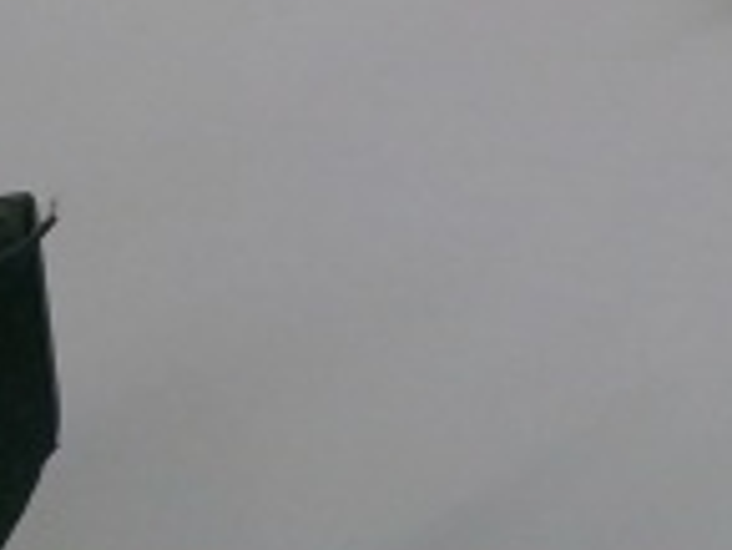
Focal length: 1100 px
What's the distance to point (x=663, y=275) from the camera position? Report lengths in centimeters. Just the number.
26
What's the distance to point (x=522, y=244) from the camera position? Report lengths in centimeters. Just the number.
27
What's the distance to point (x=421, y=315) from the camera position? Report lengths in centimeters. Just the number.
26
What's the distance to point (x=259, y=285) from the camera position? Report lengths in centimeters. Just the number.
26
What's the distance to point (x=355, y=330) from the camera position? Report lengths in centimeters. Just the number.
25
